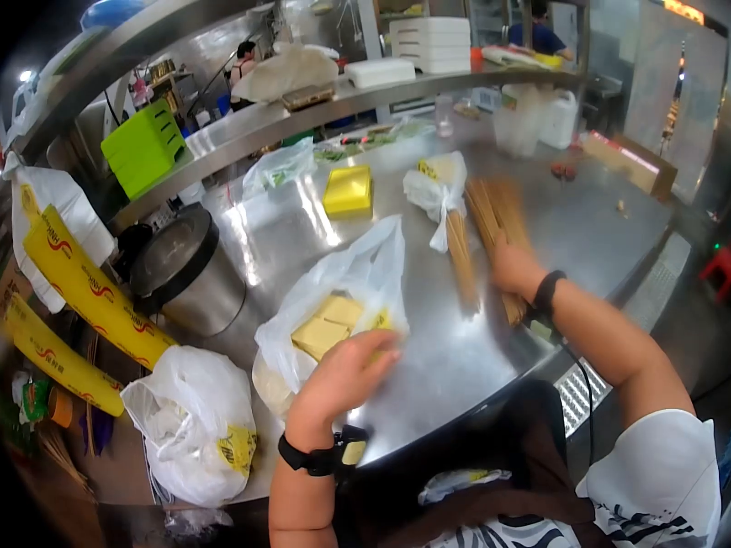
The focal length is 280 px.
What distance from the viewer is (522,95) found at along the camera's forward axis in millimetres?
704

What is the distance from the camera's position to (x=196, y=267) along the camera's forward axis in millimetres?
422

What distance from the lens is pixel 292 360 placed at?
37.2cm

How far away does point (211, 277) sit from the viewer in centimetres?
48.6

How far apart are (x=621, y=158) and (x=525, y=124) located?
0.539 metres

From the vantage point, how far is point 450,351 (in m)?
0.407

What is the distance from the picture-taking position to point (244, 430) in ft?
1.060

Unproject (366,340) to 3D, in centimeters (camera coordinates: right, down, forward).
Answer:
(0.1, 7.5, 31.5)

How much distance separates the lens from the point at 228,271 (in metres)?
0.536

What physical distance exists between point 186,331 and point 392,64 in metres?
0.682

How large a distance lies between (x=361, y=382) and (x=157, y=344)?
0.393 m

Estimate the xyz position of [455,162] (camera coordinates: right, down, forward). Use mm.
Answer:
(216, -275, 626)

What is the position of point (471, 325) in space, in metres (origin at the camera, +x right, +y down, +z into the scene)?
(0.172, 0.086, 0.433)

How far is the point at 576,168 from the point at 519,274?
2.155 ft

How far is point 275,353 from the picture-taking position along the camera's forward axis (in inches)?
14.70

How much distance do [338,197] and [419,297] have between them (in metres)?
0.340

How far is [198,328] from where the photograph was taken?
1.650ft
